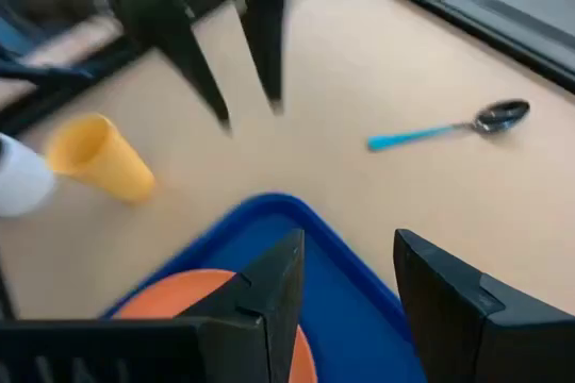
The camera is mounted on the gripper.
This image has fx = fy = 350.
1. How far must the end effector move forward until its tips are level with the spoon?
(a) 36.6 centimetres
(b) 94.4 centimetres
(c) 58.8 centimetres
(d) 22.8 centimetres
a
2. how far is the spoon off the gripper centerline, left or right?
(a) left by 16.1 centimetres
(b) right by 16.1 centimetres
b
